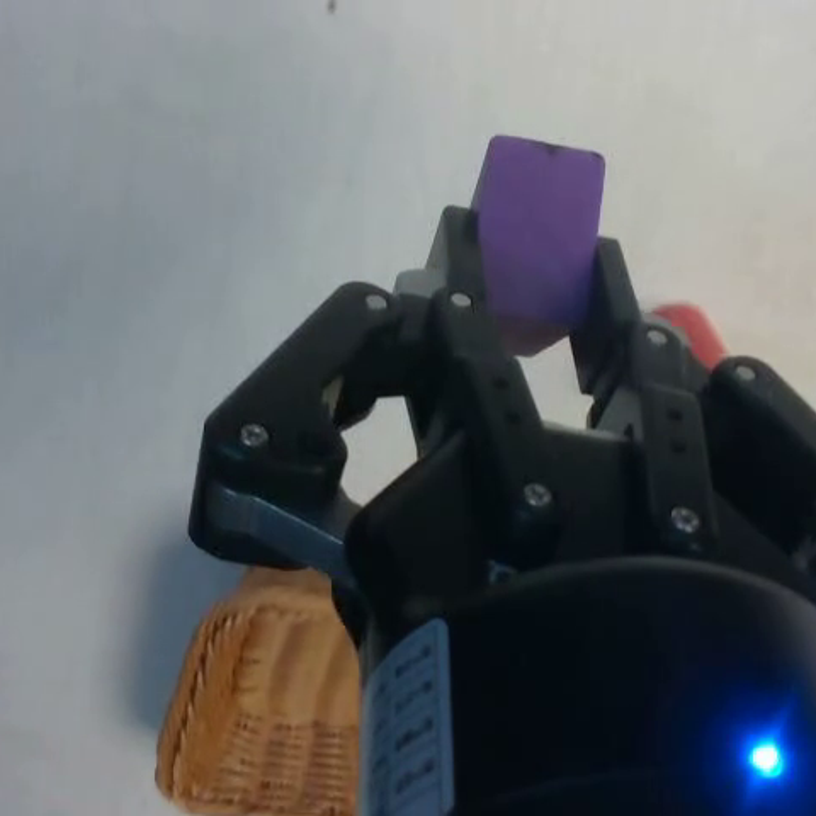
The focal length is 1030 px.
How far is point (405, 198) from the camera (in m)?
0.403
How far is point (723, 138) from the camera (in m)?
0.391
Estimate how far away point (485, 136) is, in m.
0.388
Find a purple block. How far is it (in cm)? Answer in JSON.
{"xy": [532, 250], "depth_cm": 22.1}
